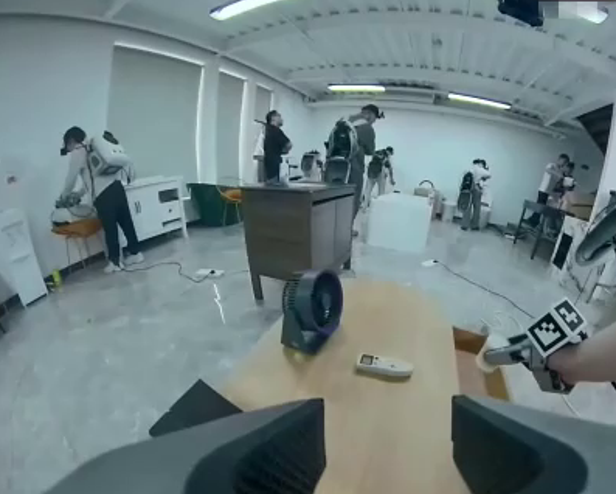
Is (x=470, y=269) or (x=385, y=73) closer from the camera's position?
(x=470, y=269)

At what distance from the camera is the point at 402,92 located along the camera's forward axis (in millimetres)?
4189

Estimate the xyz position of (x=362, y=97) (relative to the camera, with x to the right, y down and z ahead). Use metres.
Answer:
(0.973, -3.267, 4.654)

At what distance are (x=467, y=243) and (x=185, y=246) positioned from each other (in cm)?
371.4

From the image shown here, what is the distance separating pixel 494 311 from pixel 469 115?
4407 mm

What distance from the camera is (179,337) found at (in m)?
1.246

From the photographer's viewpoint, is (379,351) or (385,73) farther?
(385,73)

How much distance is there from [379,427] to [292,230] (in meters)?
1.081

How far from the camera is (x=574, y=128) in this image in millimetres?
2456

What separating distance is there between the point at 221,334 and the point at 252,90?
4.466m

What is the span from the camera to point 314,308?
1.623 feet

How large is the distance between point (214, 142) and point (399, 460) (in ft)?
14.129

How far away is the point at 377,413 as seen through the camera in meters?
0.346

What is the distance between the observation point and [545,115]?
266.4cm

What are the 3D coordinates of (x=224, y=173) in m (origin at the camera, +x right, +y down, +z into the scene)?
(-1.469, -1.269, 4.169)

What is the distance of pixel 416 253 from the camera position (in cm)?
243.6

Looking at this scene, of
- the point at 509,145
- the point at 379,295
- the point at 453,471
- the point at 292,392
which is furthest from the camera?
the point at 509,145

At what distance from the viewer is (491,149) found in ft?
12.309

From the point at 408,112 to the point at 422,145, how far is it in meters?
0.764

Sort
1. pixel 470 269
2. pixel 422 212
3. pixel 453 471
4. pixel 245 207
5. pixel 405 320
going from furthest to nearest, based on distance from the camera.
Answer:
1. pixel 422 212
2. pixel 470 269
3. pixel 245 207
4. pixel 405 320
5. pixel 453 471

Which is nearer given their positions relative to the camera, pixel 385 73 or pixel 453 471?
pixel 453 471

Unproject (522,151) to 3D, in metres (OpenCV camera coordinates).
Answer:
(4.170, -2.226, 3.409)

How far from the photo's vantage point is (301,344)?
500mm
